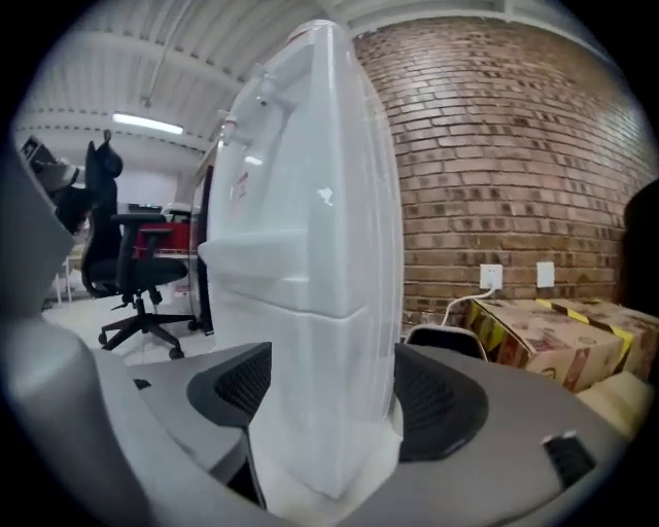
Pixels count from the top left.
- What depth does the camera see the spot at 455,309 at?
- 472 millimetres
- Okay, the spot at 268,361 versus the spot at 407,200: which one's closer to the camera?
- the spot at 268,361
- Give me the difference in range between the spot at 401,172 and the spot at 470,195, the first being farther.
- 138 millimetres
